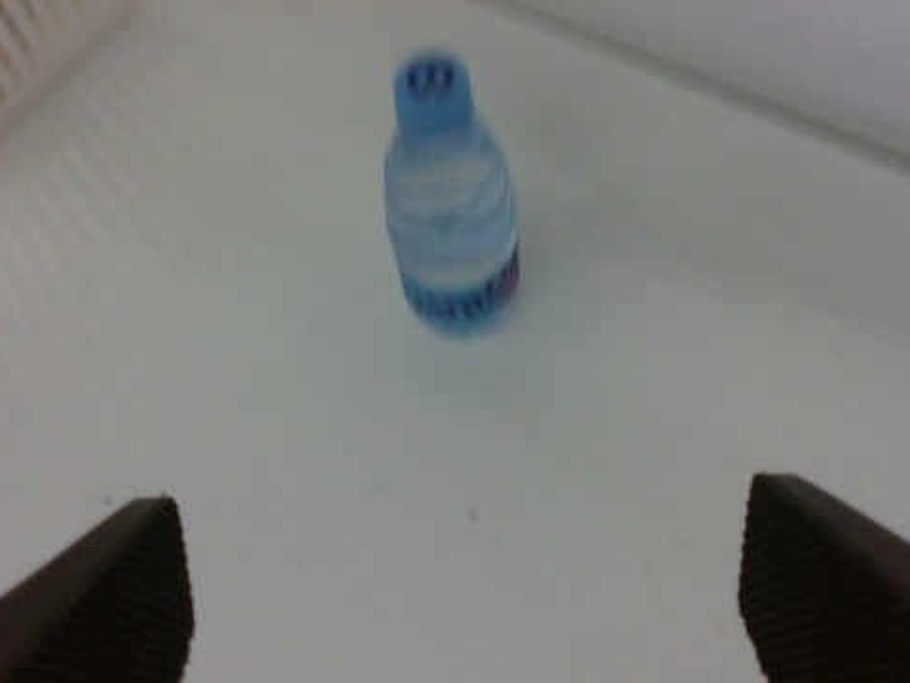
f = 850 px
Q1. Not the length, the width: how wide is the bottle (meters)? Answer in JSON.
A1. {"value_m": 0.062}

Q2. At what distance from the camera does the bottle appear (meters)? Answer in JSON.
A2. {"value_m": 0.391}

